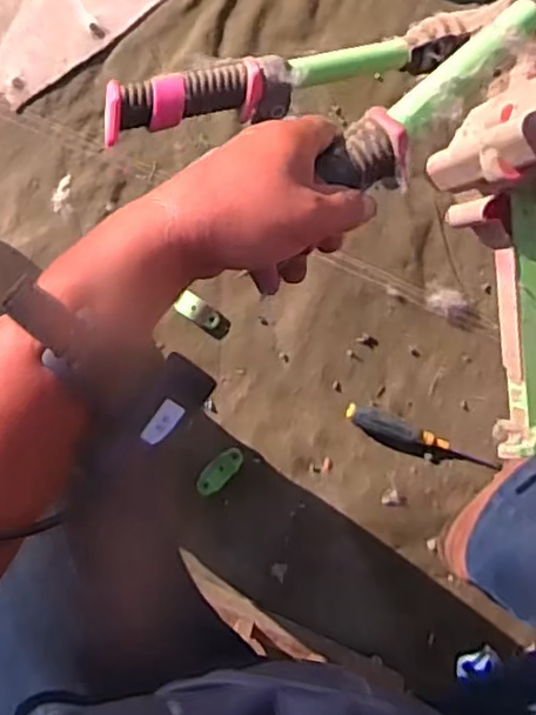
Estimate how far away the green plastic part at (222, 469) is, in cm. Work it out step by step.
Opposite edges: (198, 492), (241, 450)
Real size ≈ 7.9 cm
Size in pixels = sqrt((241 - 198)^2 + (492 - 450)^2) = 60 px
Focal length ≈ 720 px
Depth = focal length * real size / size in pixels = 720 * 7.9 / 60 = 94.8 cm
